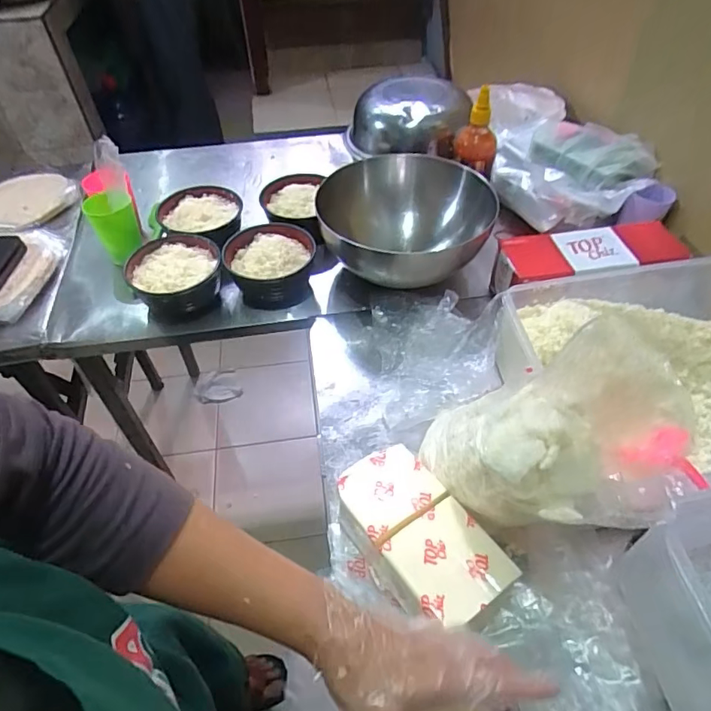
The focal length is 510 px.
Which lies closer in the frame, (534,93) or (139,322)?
(139,322)

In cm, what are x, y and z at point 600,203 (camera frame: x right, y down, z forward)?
(39.6, -24.5, 82.1)

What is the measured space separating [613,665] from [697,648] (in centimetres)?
7.2

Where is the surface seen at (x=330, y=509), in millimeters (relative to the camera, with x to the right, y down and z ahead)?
(-29, 179, 589)

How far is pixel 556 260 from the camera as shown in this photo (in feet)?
2.534

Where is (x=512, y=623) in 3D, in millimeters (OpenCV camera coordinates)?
(139, 237, 451)

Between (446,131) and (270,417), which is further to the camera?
(270,417)

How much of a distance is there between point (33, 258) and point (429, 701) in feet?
3.042

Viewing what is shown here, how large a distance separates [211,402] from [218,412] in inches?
1.70

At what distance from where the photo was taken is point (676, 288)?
699 mm

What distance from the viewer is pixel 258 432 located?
151.4 cm

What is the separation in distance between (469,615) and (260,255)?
22.89 inches

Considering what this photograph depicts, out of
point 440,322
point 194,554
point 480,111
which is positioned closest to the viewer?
point 194,554

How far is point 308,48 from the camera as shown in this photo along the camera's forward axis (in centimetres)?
223.4

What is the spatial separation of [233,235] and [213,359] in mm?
873

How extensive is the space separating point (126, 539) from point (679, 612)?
0.480m

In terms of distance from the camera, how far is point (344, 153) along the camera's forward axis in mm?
1119

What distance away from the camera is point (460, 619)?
0.429m

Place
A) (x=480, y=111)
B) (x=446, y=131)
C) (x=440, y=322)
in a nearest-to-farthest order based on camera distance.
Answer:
1. (x=440, y=322)
2. (x=480, y=111)
3. (x=446, y=131)

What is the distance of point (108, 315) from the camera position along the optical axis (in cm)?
80.6

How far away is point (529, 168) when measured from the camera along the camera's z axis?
907 mm

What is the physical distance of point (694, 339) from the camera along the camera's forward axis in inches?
27.82

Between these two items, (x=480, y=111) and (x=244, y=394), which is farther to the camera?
(x=244, y=394)
